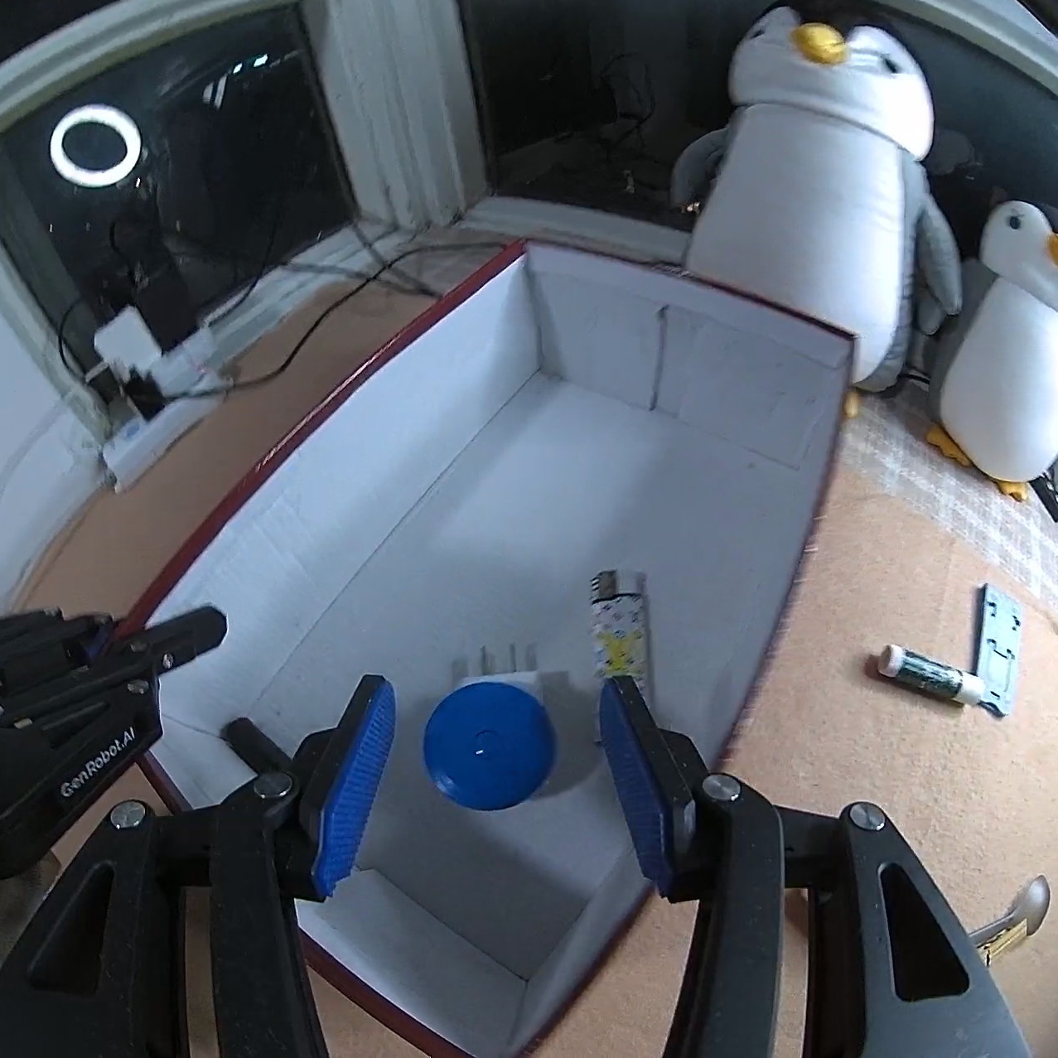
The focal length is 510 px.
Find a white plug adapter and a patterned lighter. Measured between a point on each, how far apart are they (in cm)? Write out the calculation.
White plug adapter: pixel (521, 681), depth: about 20.4 cm
Patterned lighter: pixel (618, 632), depth: about 22.2 cm
Difference across the image: about 4.7 cm
Depth difference = 22.2 - 20.4 = 1.8 cm
Distance = sqrt(difference across the image^2 + depth difference^2) = sqrt(4.7^2 + 1.8^2) = 5.0 cm
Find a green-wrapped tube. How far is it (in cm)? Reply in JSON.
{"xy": [929, 669], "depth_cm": 18.1}
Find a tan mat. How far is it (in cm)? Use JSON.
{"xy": [859, 747], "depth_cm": 18.5}
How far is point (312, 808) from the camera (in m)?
0.07
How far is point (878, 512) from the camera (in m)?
0.25
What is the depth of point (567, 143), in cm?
52.9
